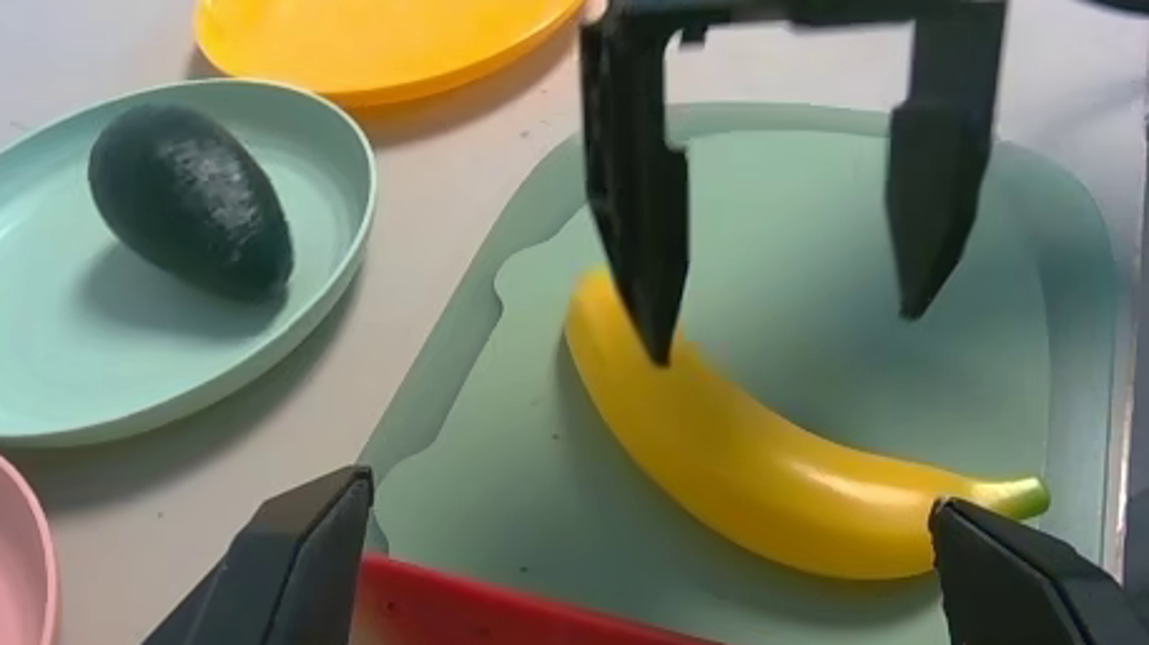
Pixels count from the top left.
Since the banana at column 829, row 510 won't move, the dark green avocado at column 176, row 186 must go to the right in the image to meet it.
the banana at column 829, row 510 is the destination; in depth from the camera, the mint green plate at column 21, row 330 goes closer
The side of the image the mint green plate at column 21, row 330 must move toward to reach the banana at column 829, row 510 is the right.
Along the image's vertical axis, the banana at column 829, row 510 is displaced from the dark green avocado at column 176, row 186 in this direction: down.
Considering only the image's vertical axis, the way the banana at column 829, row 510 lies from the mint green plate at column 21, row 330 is down.
